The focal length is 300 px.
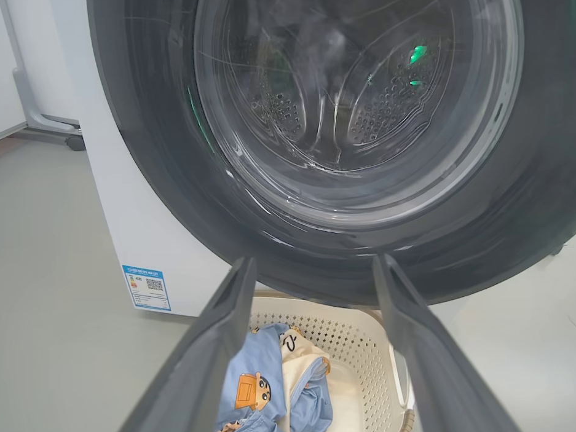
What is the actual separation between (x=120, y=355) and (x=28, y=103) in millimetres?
987

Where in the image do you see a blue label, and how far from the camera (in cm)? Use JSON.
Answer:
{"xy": [147, 288], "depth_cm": 53.0}

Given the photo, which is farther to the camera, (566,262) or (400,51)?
(566,262)

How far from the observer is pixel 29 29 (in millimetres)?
924

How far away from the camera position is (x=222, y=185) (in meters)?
0.38

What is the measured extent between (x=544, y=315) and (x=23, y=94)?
1690 mm

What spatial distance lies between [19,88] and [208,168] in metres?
1.05

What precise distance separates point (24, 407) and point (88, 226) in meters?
0.44

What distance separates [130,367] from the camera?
49.8 cm

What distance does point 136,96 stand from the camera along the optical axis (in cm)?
32.2

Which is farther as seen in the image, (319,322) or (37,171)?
(37,171)

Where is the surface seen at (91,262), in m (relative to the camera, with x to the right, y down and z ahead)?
(-0.433, 0.105, 0.680)

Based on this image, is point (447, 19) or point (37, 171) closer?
point (447, 19)

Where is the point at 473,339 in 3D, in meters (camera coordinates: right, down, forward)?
(0.410, 0.275, 0.619)

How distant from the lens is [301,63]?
1.157ft

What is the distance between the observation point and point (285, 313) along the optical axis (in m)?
0.50

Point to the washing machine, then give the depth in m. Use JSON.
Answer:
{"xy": [117, 179], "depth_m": 0.412}

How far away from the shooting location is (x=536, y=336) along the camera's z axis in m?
0.65

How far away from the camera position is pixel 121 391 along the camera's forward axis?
18.35 inches
